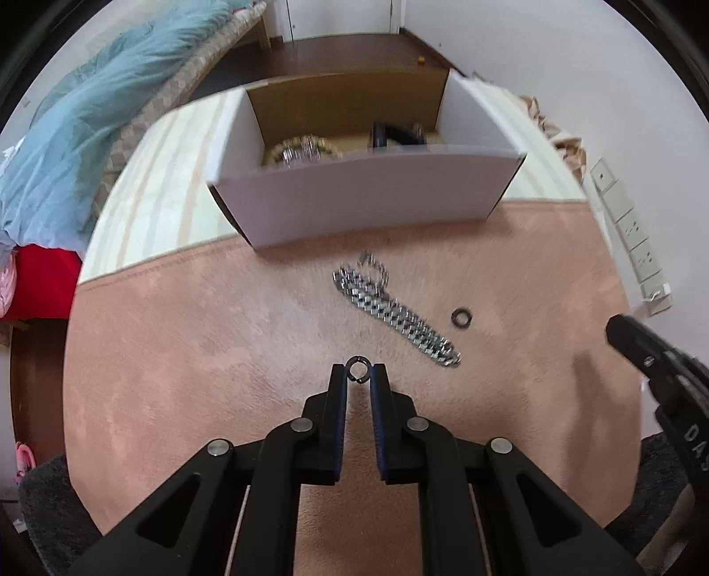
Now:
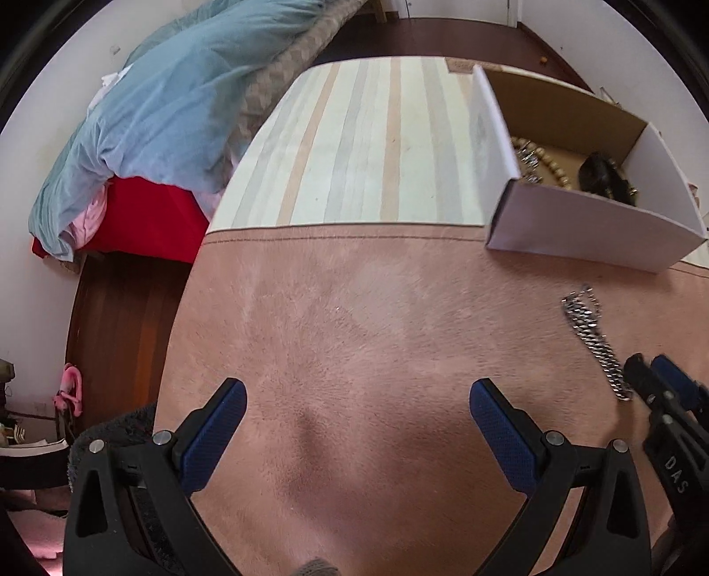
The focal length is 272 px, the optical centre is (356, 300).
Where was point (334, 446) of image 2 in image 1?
[163, 443]
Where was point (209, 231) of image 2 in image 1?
[78, 284]
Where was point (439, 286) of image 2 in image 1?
[213, 292]
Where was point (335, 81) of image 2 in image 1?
[172, 128]
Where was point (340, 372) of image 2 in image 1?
[155, 379]
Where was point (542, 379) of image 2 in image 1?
[319, 358]
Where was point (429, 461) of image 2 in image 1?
hidden
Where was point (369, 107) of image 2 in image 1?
[188, 148]
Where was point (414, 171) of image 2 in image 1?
[206, 198]
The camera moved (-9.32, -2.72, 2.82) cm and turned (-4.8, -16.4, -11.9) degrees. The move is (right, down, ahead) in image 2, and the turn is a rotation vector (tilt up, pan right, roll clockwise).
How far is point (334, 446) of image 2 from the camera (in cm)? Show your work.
Same point in image 1: (163, 443)
Lens distortion: too large to triangulate
Depth ≈ 14.8 cm
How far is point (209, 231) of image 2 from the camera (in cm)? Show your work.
Same point in image 1: (78, 284)
Lens distortion: too large to triangulate
Depth ≈ 21.9 cm
